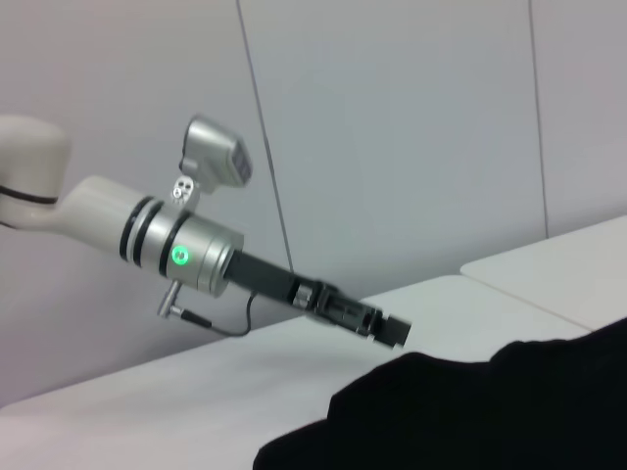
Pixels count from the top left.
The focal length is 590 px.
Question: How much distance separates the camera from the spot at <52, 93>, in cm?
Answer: 68

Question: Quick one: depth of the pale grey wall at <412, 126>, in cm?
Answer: 81

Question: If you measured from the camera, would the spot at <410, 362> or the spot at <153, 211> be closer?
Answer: spot at <153, 211>

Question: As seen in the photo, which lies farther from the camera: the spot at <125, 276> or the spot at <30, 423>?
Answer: spot at <125, 276>

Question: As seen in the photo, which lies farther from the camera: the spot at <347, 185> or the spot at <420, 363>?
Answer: spot at <347, 185>

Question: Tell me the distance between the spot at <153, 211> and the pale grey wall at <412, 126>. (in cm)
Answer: 45

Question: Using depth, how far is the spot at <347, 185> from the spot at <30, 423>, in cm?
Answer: 47

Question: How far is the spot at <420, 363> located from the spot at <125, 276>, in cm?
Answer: 38

